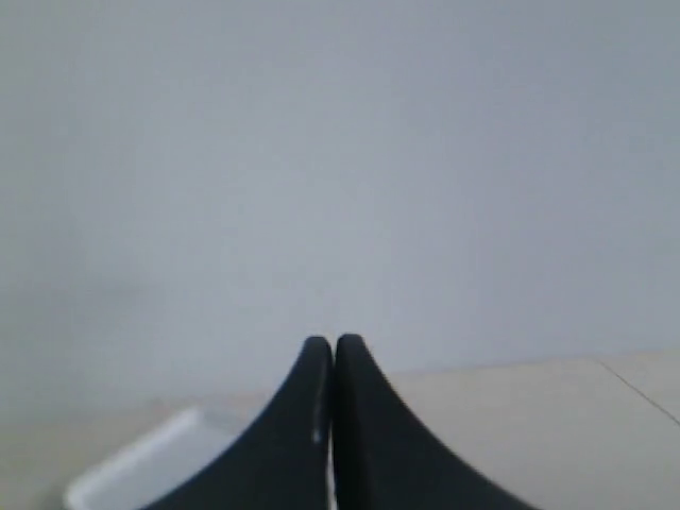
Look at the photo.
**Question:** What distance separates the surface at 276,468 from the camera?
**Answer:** Estimated at 68 mm.

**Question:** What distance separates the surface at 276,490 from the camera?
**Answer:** Estimated at 62 mm.

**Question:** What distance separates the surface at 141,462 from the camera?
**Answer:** Estimated at 574 mm.

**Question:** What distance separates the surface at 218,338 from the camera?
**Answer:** Estimated at 691 mm.

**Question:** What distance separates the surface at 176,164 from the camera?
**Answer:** Estimated at 634 mm.

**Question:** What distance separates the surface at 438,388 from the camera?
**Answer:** Estimated at 680 mm.

